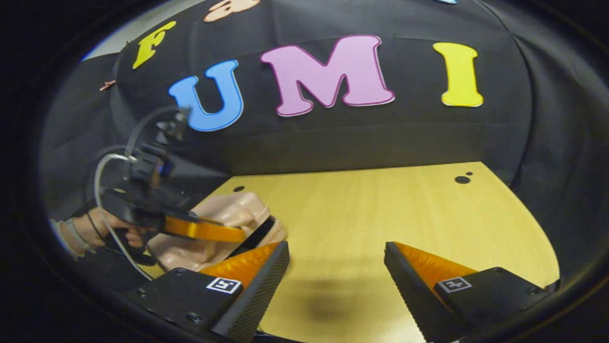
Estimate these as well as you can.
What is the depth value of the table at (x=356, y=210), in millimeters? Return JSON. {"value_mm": 532}
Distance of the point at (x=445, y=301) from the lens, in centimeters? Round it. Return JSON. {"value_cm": 4}
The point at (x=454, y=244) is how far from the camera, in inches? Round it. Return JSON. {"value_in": 12}
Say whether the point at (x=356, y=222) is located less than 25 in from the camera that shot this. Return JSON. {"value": true}
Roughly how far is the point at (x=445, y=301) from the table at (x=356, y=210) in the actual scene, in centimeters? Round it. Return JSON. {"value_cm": 50}
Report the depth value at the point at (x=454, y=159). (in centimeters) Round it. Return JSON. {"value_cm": 59}
